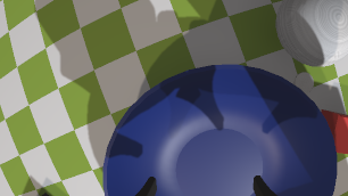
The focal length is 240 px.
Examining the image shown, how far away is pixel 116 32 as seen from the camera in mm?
206

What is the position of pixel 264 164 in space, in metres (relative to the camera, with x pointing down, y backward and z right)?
(0.061, -0.202, 0.082)

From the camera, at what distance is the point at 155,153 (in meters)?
0.201

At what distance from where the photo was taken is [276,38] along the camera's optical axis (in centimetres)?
19.5

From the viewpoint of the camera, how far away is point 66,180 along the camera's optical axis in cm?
22.5

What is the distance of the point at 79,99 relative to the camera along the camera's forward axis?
21.5 cm

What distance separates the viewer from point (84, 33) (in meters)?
0.209

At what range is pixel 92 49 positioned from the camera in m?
0.210

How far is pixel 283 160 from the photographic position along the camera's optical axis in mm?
193

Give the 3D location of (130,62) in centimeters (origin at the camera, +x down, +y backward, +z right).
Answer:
(-3.2, -20.8, -3.9)

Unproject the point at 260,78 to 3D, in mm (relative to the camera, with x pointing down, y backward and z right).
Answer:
(-14, -157, 59)

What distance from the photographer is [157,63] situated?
0.206m
